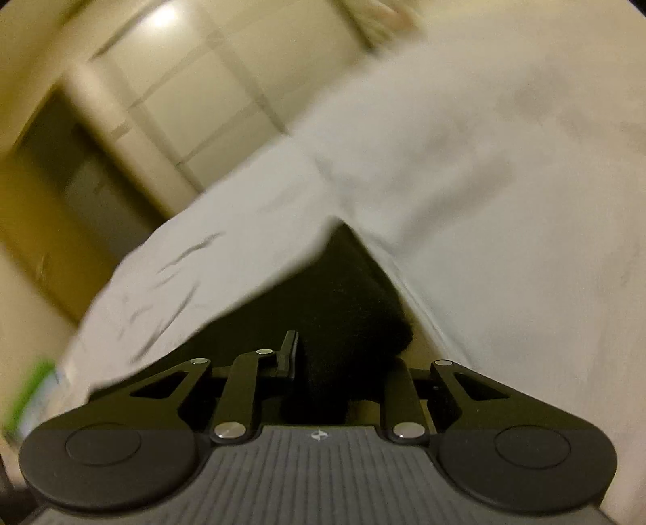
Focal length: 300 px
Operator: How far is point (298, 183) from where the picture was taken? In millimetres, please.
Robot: Maybe 570mm.
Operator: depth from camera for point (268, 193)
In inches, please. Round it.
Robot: I'd estimate 25in.
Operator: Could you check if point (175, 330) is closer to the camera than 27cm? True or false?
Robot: false
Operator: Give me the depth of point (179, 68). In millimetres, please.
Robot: I'd estimate 1558mm.
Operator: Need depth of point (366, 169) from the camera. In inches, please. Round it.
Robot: 16in or so.
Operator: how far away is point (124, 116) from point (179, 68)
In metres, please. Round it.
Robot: roughly 0.53m
